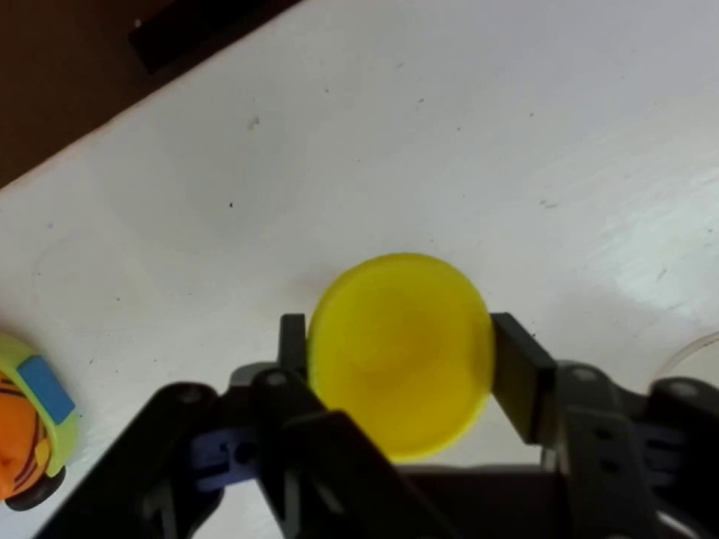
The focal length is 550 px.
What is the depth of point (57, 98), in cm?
110.8
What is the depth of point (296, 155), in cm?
23.7
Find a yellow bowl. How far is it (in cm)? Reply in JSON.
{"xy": [400, 330], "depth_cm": 16.7}
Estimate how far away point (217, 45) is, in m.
1.019
